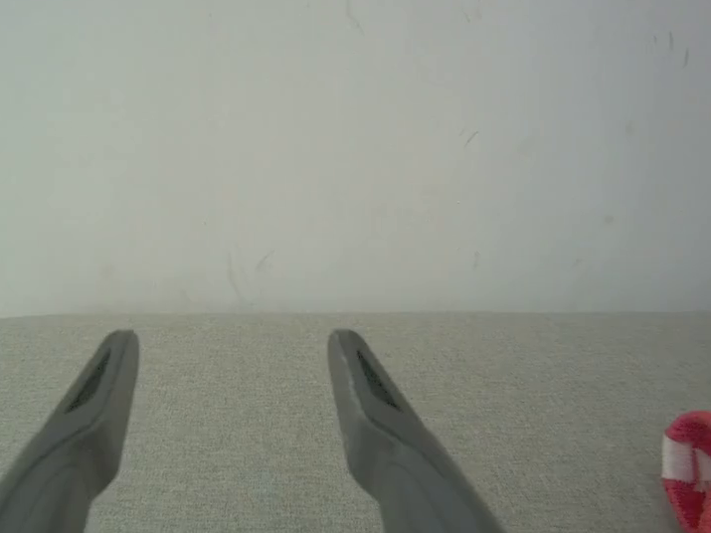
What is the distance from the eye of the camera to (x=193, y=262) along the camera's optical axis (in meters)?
0.53

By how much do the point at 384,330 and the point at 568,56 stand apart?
0.976 ft

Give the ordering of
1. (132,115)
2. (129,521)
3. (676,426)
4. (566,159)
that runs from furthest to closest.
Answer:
(566,159) > (132,115) > (676,426) > (129,521)

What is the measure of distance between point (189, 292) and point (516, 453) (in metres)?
0.39

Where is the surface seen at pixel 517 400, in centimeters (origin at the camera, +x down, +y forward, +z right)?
(8.0, 31.3, 9.4)

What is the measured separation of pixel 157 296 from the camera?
1.780 ft

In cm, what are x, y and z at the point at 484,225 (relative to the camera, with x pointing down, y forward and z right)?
(-4.2, 54.5, 13.0)

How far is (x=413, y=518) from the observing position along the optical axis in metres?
0.07

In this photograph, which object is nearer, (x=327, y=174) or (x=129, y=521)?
(x=129, y=521)

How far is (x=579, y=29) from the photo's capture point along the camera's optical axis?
46.2 cm

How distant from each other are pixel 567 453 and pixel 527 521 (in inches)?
2.14

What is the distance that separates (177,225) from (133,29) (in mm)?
194

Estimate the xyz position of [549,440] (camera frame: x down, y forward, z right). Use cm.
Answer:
(9.3, 28.2, 10.1)

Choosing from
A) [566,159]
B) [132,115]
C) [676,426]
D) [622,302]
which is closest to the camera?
[676,426]

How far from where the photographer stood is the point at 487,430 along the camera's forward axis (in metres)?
0.29

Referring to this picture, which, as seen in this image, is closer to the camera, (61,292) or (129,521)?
(129,521)

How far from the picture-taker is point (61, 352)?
1.135ft

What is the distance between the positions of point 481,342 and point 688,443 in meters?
0.14

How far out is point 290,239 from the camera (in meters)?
0.53

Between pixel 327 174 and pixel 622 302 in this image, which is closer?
pixel 327 174

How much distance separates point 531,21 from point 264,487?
0.43 metres

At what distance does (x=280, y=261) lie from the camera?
0.54 m

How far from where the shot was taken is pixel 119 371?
0.08m
